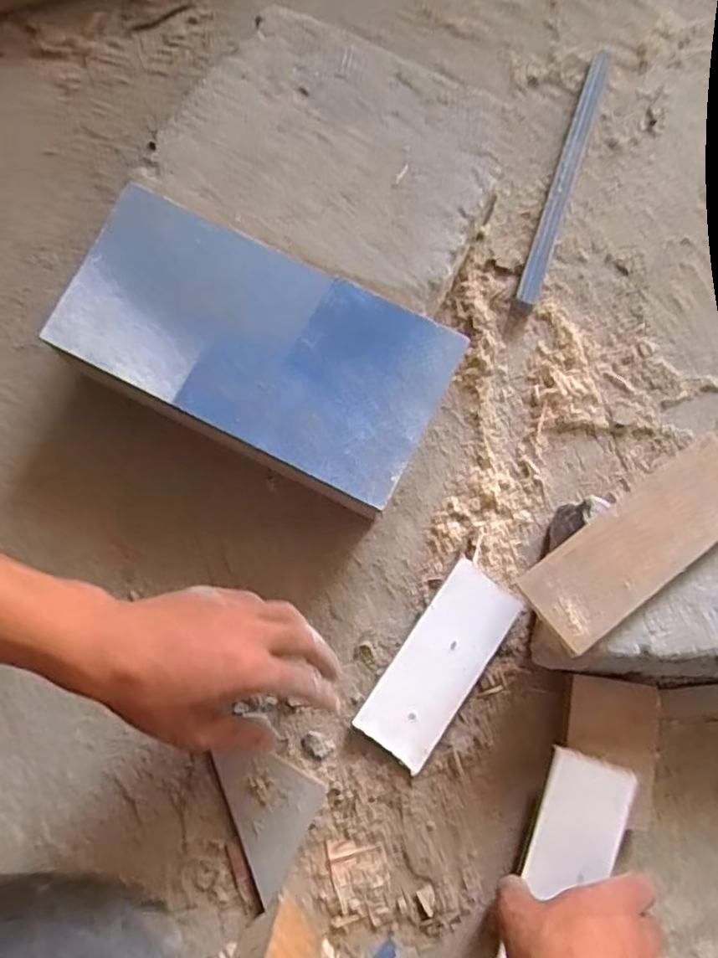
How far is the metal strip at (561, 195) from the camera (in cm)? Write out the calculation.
Edge pixels: (606, 51), (523, 309)
True size ≈ 23.4 cm
Size in the image = √((606 - 523)² + (309 - 51)²) = 271 px
Focal length ≈ 640 px
Distance = focal length · true size / size in the image = 640 · 23.4 / 271 = 55.3 cm
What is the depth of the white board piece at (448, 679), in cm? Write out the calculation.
Edge pixels: (495, 582), (385, 750)
True size ≈ 14.6 cm
Size in the image = √((495 - 385)² + (750 - 582)²) = 201 px
Distance = focal length · true size / size in the image = 640 · 14.6 / 201 = 46.5 cm
